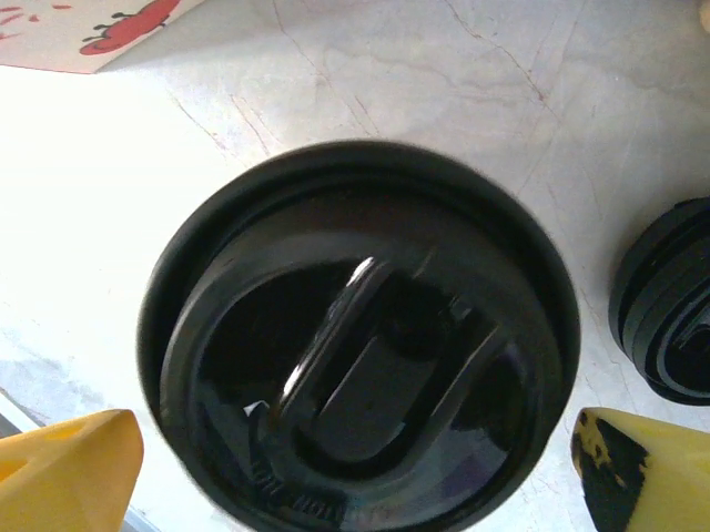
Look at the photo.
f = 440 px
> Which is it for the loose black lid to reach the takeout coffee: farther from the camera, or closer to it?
Closer
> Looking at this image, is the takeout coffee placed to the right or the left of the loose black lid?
Left
